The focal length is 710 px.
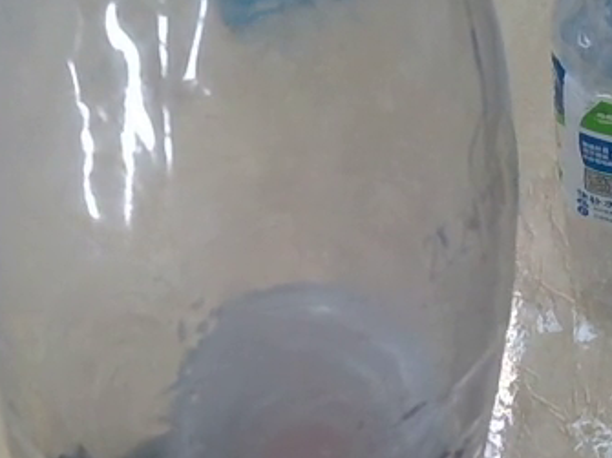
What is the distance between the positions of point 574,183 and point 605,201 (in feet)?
0.037

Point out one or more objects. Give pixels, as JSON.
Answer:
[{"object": "clear bottle", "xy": [238, 216]}]

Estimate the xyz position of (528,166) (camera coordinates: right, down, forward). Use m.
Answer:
(0.107, -0.030, 0.339)

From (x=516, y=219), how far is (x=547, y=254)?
23mm

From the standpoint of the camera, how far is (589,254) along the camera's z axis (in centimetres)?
26.1

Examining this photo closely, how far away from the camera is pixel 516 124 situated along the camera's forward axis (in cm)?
35.3

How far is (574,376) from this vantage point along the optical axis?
0.281 meters

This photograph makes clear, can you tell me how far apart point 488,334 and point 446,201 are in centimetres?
6.3

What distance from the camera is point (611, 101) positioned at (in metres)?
0.183

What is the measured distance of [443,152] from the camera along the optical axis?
33.0cm

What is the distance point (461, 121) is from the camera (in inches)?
13.56

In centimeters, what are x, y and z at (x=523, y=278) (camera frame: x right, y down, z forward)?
(9.7, 2.2, 31.1)

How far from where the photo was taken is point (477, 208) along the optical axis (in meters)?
0.329

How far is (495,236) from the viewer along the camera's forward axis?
12.83 inches

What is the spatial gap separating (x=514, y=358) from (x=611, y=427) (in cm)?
4.8
